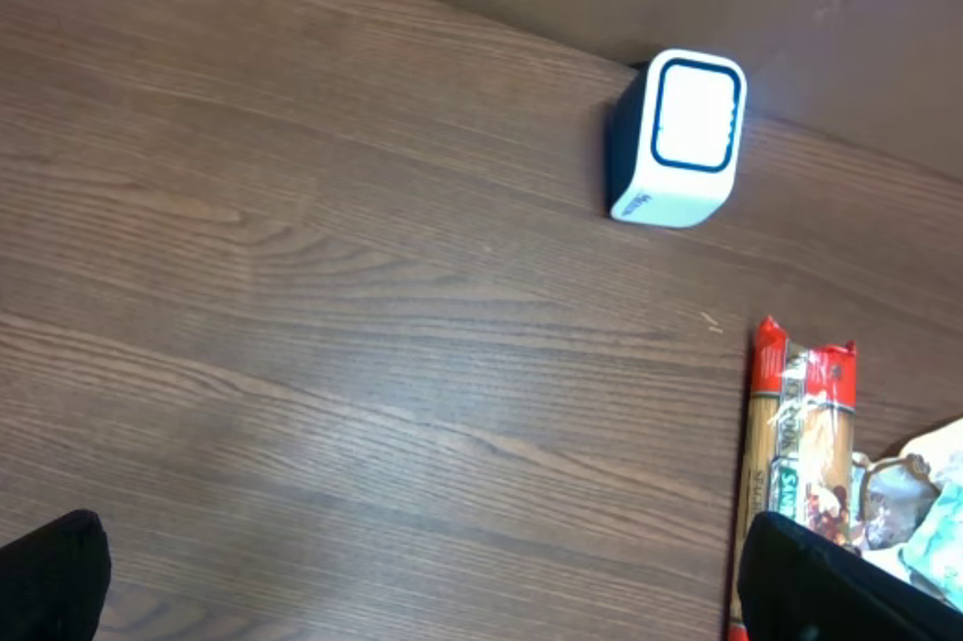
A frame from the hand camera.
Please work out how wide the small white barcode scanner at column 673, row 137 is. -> ~0.104 m.
